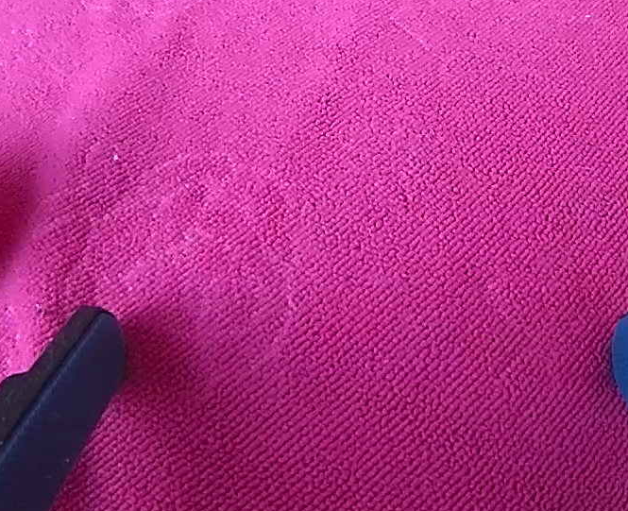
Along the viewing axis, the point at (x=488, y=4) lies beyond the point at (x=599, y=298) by 0.039 m.
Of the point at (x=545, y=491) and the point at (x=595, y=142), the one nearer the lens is the point at (x=545, y=491).
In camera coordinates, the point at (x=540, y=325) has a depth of 0.114 m.
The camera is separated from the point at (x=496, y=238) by 0.123 m.
